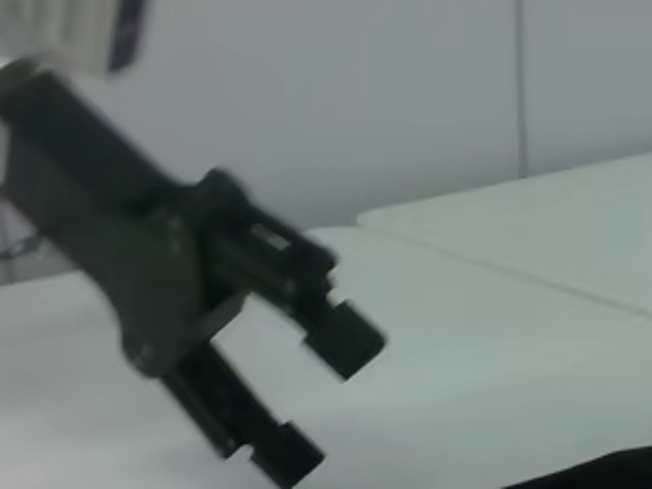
Query: Going by depth from the camera, is pixel 208,61 the nearer one relative to pixel 521,429?
Result: no
Query: Find the distance between pixel 476,99 and the camera. Use a full sentence.
Result: Pixel 476,99 lies at roughly 1028 mm from the camera.
Query: Distance of pixel 400,155 from the lens? Use a full sentence.
Result: Pixel 400,155 lies at roughly 1010 mm from the camera.
Query: Okay, how far behind pixel 539,257 does pixel 414,123 sit? Use a full sentence.
Result: Depth-wise, pixel 414,123 exceeds pixel 539,257 by 205 mm.
